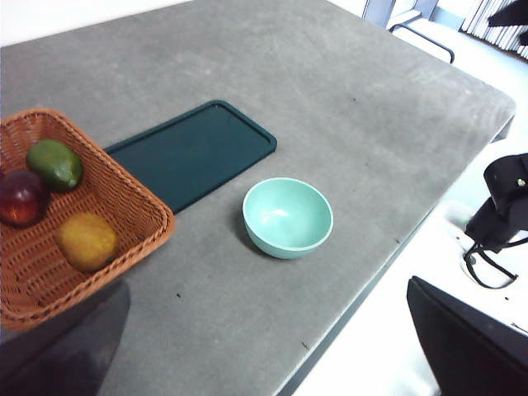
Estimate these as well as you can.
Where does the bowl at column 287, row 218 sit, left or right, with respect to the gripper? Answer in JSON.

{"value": "right"}

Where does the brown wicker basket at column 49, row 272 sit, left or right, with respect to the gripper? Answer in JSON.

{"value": "left"}

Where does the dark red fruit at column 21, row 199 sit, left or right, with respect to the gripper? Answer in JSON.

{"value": "left"}

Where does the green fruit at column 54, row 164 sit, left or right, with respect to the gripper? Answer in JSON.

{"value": "left"}

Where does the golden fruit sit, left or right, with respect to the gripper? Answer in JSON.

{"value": "left"}

